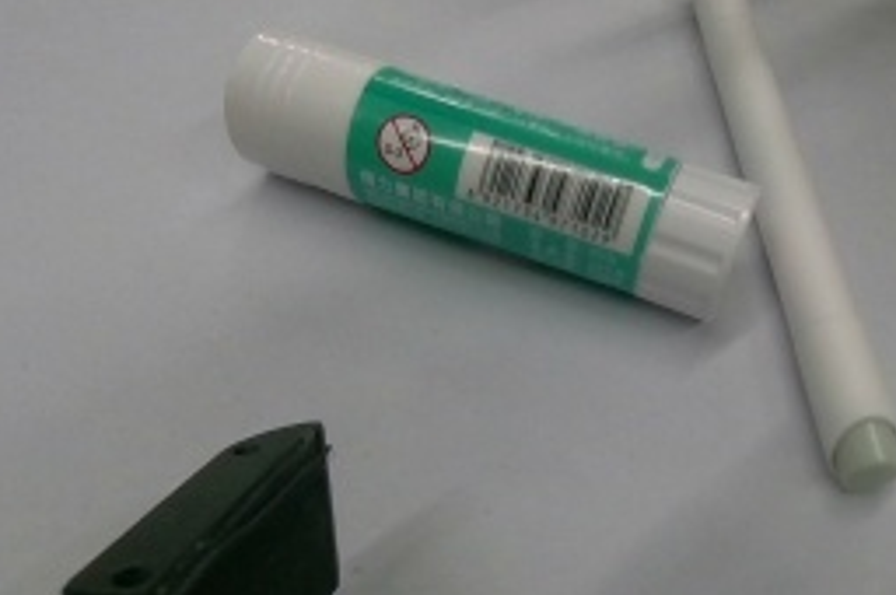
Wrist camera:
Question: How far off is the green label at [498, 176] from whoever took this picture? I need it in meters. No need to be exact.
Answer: 0.13 meters.

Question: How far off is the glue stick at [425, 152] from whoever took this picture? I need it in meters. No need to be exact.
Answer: 0.13 meters.

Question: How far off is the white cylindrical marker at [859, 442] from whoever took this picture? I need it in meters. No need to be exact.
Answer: 0.12 meters.

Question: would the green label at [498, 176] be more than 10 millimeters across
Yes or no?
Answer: Yes.

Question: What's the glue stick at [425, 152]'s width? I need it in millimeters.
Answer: 23 millimeters.

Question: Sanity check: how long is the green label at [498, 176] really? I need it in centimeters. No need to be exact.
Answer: 6 centimeters.

